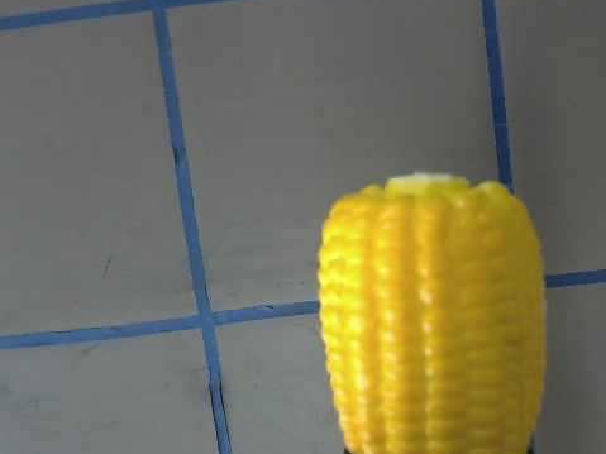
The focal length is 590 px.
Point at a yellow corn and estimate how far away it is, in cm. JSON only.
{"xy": [430, 273], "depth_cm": 11.4}
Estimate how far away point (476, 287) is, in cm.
11.6
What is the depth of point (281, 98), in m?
0.433
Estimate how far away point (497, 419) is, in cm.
12.0
